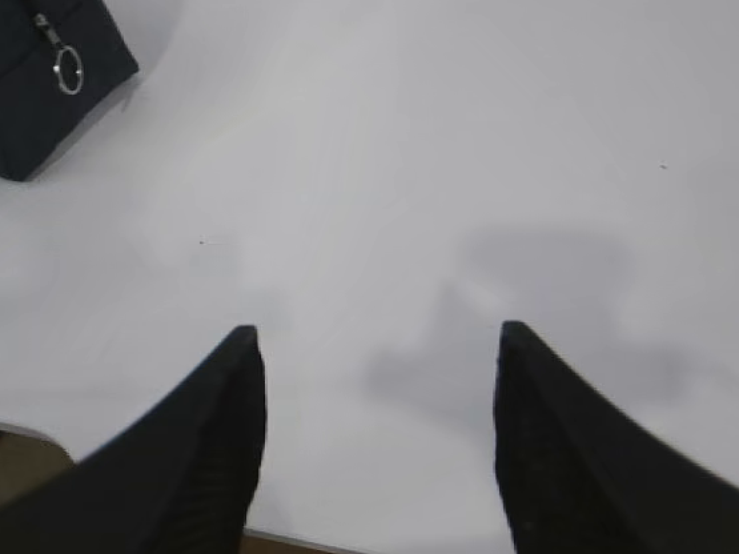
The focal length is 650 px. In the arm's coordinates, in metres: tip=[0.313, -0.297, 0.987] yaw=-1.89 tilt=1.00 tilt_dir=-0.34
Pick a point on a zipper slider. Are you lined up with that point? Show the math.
Zipper slider: at (63, 49)
Going straight down, the gripper lands at: (355, 541)
Gap right in the picture ≈ -0.180 m
Gap up in the picture ≈ 0.272 m
Picture right, in the arm's axes = (cos(yaw), sin(yaw)) = (cos(-1.89), sin(-1.89)) = (-0.314, -0.949)
Picture up, in the arm's axes = (-sin(yaw), cos(yaw)) = (0.949, -0.314)
Move = gap right × picture right + gap up × picture up = -0.180 × (-0.314, -0.949) + 0.272 × (0.949, -0.314) = (0.315, 0.085) m
Target = tip + move = (0.313, -0.297) + (0.315, 0.085) = (0.628, -0.212) m
Length of the move = √(0.315² + 0.085²) = 0.326 m
Lined up (within 0.02 m)? 0.326 ≥ 0.02, so no
